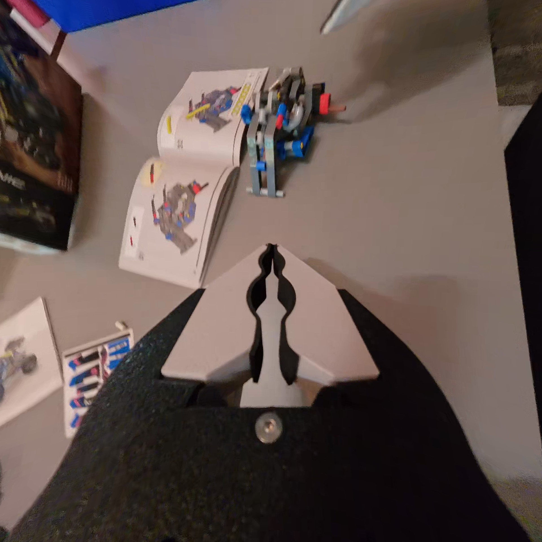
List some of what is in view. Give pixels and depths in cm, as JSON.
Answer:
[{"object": "open instruction booklet", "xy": [205, 141], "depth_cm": 24.6}, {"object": "sticker sheet", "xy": [93, 369], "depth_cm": 22.8}, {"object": "leaflet", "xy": [20, 360], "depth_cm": 24.7}, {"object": "grey table", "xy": [381, 190], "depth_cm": 20.6}]

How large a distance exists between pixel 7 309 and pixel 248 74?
401 millimetres

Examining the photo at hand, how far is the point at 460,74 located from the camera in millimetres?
213

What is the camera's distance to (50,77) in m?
0.283

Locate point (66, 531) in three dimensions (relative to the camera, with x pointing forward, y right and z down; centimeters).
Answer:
(3.7, -3.3, 4.3)

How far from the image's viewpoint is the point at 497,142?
0.192 meters

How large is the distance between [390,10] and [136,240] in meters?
0.371

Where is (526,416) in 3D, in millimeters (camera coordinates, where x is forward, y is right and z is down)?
(150, 168, 96)

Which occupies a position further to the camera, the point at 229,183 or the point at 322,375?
the point at 229,183

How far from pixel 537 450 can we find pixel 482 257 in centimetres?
12.9

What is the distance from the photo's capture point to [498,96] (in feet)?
3.047

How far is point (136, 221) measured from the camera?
0.242m

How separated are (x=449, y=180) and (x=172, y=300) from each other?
0.903 ft

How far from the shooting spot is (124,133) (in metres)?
0.296

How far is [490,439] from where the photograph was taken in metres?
0.151

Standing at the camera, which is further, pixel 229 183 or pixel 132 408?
pixel 229 183

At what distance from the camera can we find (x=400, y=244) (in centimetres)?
19.2

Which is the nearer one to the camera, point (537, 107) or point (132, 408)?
point (132, 408)
